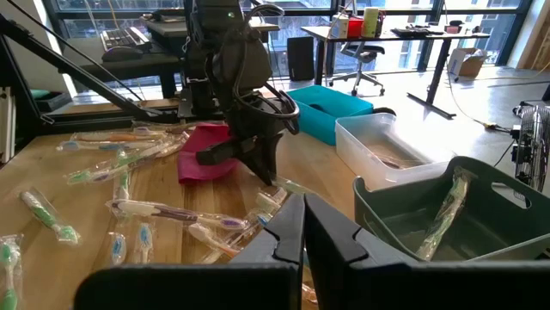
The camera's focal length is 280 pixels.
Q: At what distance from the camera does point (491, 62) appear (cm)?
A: Roughly 448.7 centimetres
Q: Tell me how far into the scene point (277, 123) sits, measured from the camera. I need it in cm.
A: Roughly 37.8 centimetres
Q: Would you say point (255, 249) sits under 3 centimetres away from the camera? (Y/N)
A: N
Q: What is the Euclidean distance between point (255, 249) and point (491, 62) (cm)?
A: Roughly 580.6 centimetres
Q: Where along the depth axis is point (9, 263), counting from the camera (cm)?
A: Roughly 31.0 centimetres
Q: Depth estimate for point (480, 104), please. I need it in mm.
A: Roughly 3123 millimetres
